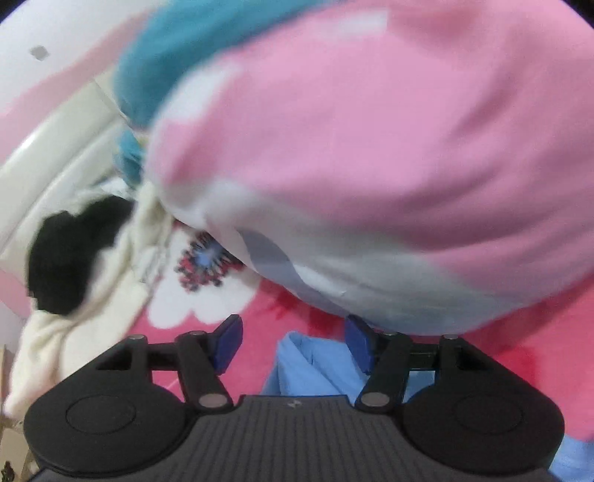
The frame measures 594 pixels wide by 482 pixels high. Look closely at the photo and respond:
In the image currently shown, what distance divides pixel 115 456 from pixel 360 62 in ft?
0.452

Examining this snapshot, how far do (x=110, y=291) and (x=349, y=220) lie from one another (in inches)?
14.77

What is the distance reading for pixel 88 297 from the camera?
308mm

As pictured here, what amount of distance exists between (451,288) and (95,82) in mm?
1056

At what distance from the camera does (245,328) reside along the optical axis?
251 millimetres

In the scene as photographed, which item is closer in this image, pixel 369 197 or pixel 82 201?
pixel 369 197

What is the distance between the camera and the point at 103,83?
2.041ft

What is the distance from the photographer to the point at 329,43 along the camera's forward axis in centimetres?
10.0

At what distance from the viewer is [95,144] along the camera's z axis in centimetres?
65.7

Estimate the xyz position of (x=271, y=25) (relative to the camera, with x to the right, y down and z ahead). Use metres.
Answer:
(-0.028, -0.281, 0.252)

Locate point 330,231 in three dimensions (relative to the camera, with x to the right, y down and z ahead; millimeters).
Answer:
(15, -10, 115)

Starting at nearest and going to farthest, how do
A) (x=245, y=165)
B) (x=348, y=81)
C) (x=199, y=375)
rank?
(x=199, y=375) → (x=348, y=81) → (x=245, y=165)

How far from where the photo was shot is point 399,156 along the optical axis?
3.11 inches

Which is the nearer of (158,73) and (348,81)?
(348,81)

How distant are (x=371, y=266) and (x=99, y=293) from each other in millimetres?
377

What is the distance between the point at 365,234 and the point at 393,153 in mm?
34

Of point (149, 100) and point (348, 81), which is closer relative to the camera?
point (348, 81)

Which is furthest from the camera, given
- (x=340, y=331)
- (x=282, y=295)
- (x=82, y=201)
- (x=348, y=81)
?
(x=82, y=201)

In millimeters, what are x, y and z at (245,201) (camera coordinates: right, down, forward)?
(-26, -29, 145)

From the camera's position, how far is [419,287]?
4.25 inches

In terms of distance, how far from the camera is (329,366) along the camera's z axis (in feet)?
0.631

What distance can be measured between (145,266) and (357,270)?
34.2cm

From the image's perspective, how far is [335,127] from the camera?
0.307 feet
